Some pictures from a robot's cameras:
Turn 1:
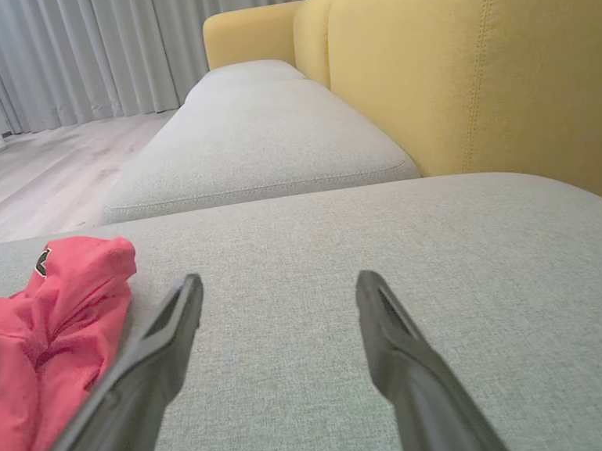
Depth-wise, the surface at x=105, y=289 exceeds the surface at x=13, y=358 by 6 cm.
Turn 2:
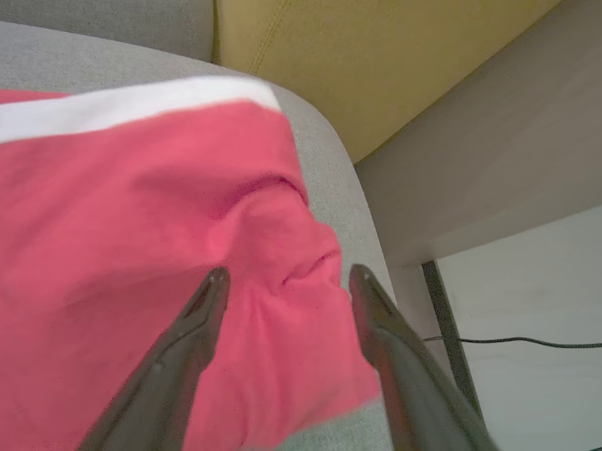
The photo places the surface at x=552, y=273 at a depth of 60 cm.
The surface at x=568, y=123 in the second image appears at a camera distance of 38 cm.
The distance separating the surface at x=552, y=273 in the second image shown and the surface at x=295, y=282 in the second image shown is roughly 66 cm.
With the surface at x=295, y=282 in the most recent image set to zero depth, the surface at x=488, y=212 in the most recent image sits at 30 cm.
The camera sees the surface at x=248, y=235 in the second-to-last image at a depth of 36 cm.
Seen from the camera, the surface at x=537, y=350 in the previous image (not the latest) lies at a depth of 22 cm.
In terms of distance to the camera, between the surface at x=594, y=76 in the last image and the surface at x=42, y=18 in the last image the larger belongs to the surface at x=594, y=76 in the last image.
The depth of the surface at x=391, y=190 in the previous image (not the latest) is 46 cm.
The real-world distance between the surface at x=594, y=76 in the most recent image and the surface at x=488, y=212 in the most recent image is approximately 19 cm.
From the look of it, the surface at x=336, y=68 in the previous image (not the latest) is 143 cm from the camera.
